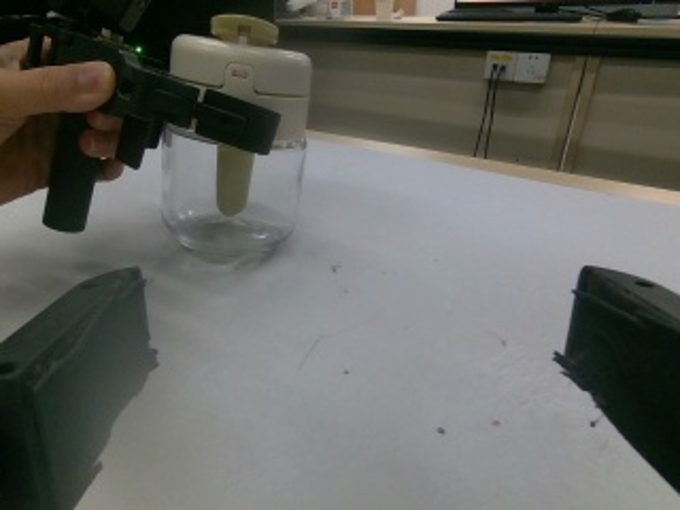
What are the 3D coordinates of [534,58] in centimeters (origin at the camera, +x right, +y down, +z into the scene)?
(55.2, -56.0, 133.8)

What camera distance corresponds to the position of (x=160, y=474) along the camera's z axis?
156mm

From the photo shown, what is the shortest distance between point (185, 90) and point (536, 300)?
20.7cm

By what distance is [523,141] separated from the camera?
1447 millimetres

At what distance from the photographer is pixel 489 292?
0.258 meters

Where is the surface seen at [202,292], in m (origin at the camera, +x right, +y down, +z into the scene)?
(-0.076, 0.021, 0.254)

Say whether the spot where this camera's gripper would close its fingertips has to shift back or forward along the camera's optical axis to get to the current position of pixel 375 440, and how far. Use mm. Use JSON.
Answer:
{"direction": "forward", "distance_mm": 59}

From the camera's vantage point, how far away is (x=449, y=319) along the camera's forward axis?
23.6cm

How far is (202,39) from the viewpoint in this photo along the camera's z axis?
0.228m

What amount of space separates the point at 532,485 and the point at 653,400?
0.100 meters

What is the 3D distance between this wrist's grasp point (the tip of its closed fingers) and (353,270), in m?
0.163

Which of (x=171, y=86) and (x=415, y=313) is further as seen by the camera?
(x=415, y=313)

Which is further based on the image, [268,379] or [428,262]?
[428,262]

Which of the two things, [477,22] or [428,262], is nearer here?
[428,262]

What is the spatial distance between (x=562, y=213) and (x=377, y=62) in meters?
1.339

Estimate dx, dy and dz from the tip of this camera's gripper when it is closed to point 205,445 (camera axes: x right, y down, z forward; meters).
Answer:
(-0.053, 0.064, 0.055)

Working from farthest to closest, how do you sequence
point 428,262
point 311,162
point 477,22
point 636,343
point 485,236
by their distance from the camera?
point 477,22
point 311,162
point 485,236
point 428,262
point 636,343

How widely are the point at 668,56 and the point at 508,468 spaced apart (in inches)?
56.23

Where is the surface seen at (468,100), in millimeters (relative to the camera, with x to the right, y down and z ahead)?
(400, -482, 1462)

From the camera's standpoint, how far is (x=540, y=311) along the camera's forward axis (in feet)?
0.798

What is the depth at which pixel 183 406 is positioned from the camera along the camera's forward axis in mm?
183

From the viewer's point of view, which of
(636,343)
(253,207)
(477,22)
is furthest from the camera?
(477,22)

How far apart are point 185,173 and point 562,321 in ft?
0.688

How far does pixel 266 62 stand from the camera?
0.233 metres

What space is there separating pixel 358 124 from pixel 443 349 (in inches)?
60.25

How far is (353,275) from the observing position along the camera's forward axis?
0.272 meters

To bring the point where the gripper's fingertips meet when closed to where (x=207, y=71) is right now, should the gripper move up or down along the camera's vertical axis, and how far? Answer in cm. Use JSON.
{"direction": "up", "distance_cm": 9.8}
